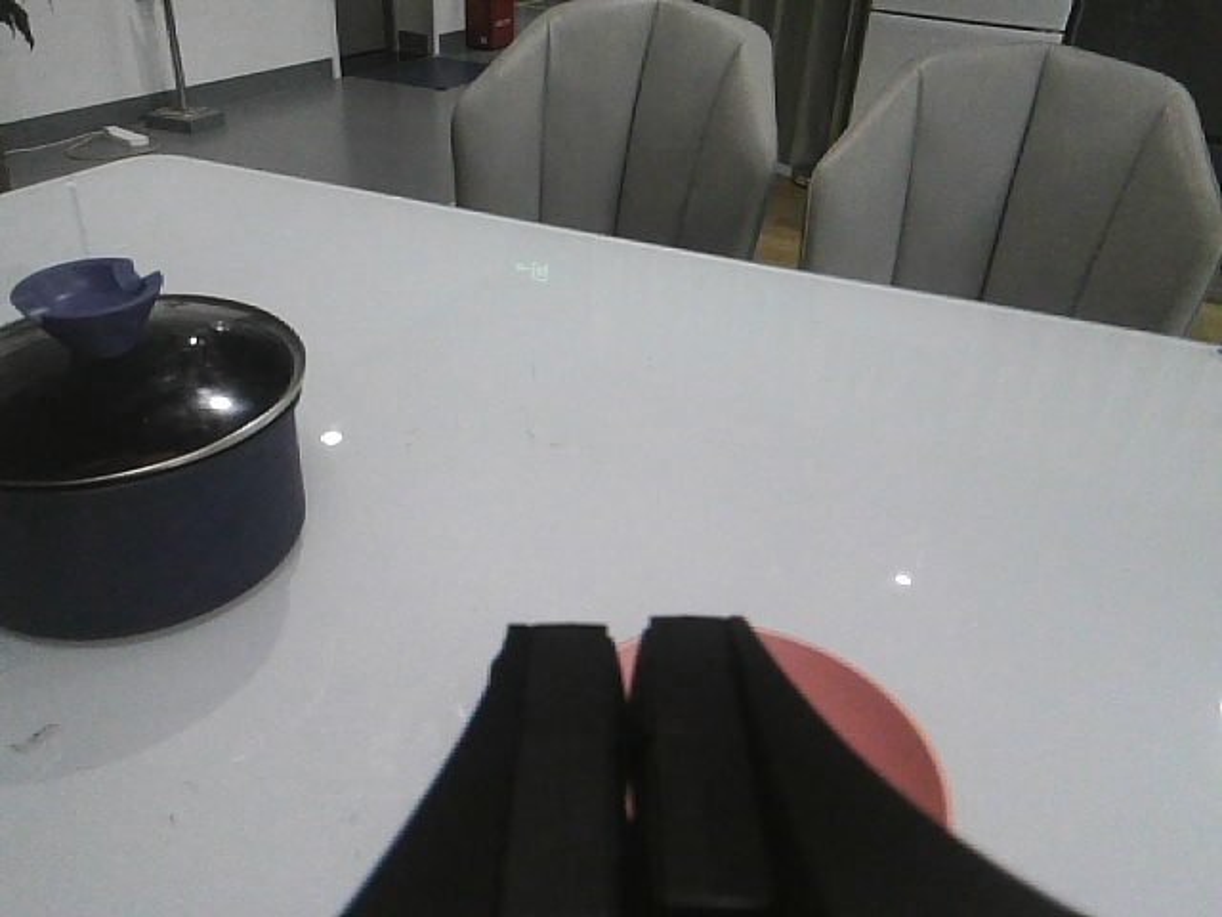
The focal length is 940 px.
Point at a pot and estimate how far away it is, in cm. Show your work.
Pixel: (155, 495)
Opposite edges: (152, 276), (152, 629)
Span in pixels = 629 − 276 = 353 px
Physical span ≈ 16.0 cm
Depth = focal length × physical span / span in pixels = 940 × 16.0 / 353 = 42.6 cm
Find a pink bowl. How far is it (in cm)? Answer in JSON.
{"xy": [854, 705], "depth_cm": 35.5}
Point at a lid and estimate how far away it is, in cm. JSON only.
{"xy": [214, 367], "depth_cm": 45.7}
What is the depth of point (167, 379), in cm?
43.5
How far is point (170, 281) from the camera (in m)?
0.79
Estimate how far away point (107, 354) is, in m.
0.42
